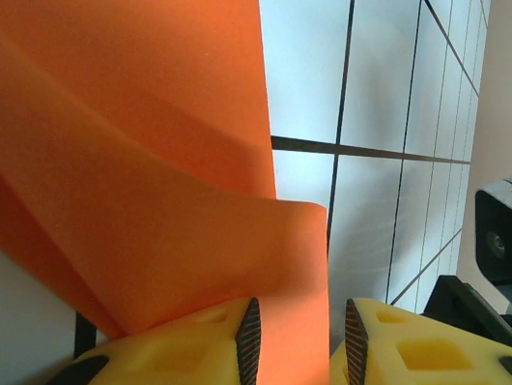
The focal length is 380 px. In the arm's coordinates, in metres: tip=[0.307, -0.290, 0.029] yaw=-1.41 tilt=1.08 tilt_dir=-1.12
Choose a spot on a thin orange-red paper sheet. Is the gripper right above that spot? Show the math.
Thin orange-red paper sheet: pixel (131, 187)
Going straight down, the gripper lands at: (277, 306)
Gap right in the picture ≈ -0.032 m
Gap up in the picture ≈ 0.038 m
Picture right, in the arm's axes = (cos(yaw), sin(yaw)) = (cos(-1.41), sin(-1.41)) = (0.160, -0.987)
Picture up, in the arm's axes = (-sin(yaw), cos(yaw)) = (0.987, 0.160)
Move = gap right * picture right + gap up * picture up = -0.032 * (0.160, -0.987) + 0.038 * (0.987, 0.160) = (0.032, 0.038) m
Goal = tip + move = (0.307, -0.290) + (0.032, 0.038) = (0.339, -0.252) m
Distance to move = sqrt(0.032^2 + 0.038^2) = 0.050 m
Lined up (within 0.02 m)? 0.050 >= 0.02, so no
